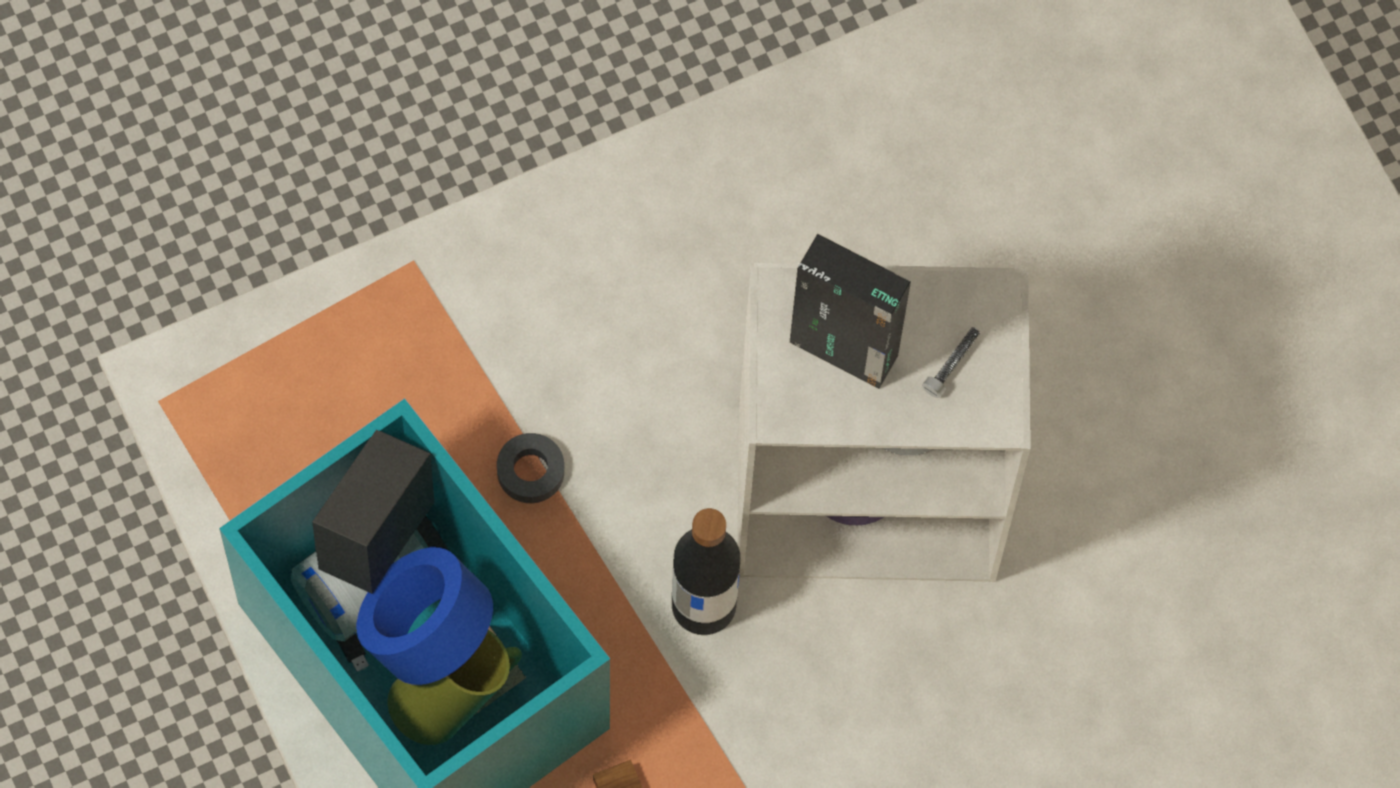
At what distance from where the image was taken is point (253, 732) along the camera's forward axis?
475.6 centimetres

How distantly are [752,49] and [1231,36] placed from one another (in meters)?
0.81

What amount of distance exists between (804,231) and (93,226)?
100.3 centimetres

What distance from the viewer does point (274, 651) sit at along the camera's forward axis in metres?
4.14

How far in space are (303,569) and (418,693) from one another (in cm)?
18.8

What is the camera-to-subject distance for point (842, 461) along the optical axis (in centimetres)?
401.8

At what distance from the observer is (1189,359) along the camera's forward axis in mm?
4258

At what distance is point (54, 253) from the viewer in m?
4.94

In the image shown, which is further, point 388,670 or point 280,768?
point 280,768

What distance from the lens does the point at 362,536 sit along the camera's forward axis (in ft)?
12.83

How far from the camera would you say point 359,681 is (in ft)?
13.54

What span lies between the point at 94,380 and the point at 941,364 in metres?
1.34

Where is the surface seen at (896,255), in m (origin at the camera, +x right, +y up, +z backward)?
(0.186, 0.131, -4.289)

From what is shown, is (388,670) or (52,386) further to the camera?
(52,386)

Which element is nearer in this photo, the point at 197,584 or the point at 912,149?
the point at 912,149

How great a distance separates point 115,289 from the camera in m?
4.92

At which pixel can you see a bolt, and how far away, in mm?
[951,363], 3844 mm

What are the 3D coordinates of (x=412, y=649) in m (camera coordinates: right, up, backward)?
(-0.247, -0.220, -3.901)
